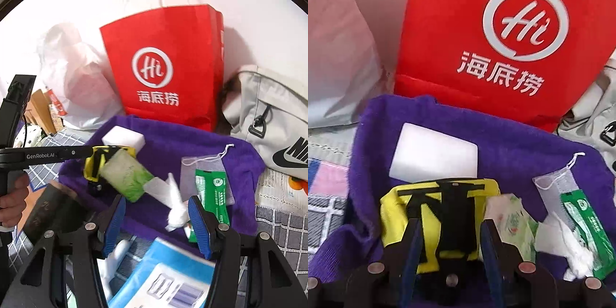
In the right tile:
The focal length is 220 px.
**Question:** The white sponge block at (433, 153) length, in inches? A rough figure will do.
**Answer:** Probably 3 in.

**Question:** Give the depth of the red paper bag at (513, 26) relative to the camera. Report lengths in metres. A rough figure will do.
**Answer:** The red paper bag at (513, 26) sits about 0.17 m away.

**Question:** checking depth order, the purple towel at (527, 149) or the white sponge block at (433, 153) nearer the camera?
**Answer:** Should be the white sponge block.

